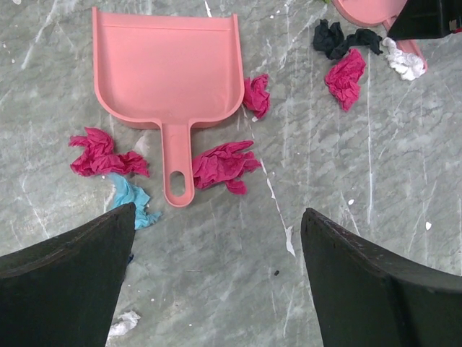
Input: If the camera image were accidentally flipped horizontally once, which side of the gripper would the pink dustpan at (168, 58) be on, right or left?
Output: right
Input: If a wipe transition reveals the image starting from the left edge, is the gripper revealed after or before the dustpan handle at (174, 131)?
Output: after
Input: In the camera image, with column numbers increasing leftward, does the dustpan handle have a smaller or larger column number than the gripper?
Output: larger
